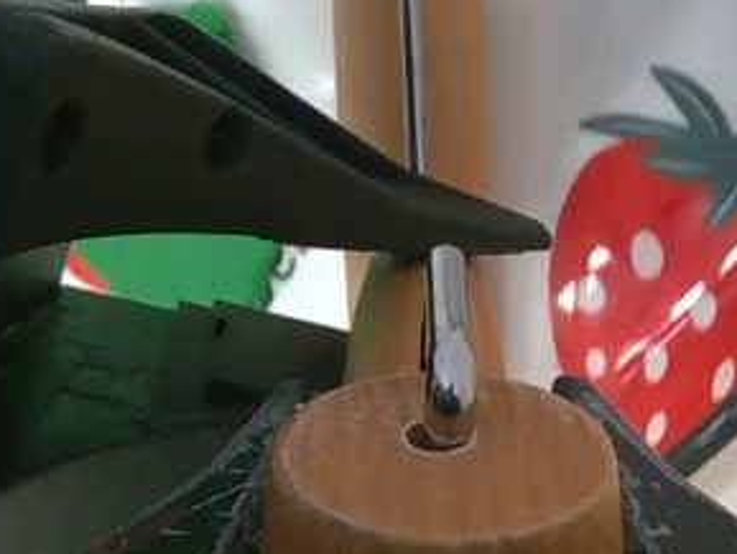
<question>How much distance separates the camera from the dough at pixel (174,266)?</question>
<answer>I'd say 29.2 centimeters.</answer>
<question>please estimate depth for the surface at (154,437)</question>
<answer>Depth: 15.0 centimeters.</answer>
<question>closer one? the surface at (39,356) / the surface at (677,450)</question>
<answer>The surface at (39,356), by the look of it.</answer>
